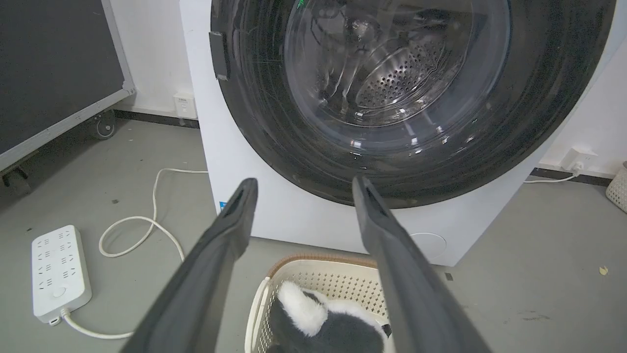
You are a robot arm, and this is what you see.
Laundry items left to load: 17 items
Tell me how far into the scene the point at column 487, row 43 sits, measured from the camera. Around 12.8 inches.
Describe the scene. A white front-loading washing machine with a dark-rimmed round door stands on a grey floor. In front of it is a light-coloured basket holding something dark and white and fluffy, seen beyond two gripper fingers. A white power strip with a cable lies on the floor to the left.
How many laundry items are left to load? There are 17 items left to load.
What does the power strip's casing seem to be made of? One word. Plastic
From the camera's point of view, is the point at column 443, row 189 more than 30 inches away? No.
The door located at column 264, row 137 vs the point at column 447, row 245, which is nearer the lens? The door located at column 264, row 137.
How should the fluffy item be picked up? Pinch it gently and lift upward.
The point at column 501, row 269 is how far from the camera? Around 25.3 inches.
